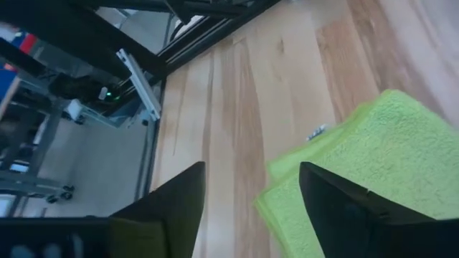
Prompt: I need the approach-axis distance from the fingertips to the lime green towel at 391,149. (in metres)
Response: roughly 0.082 metres

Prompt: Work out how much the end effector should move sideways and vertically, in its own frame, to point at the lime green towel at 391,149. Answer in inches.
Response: right by 4.9 inches and down by 1.1 inches

